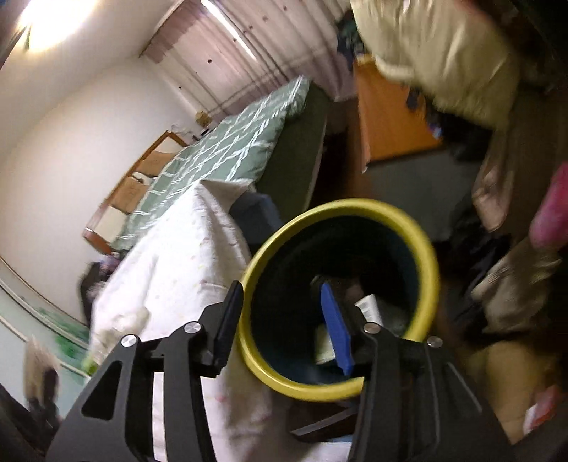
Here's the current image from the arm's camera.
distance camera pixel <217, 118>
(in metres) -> 2.982
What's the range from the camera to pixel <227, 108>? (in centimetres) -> 282.7
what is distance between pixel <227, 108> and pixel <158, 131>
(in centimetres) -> 108.4
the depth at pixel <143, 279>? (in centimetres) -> 39.1
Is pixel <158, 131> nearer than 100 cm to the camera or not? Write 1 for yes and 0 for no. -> 0
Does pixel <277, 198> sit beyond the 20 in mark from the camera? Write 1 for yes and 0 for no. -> 1
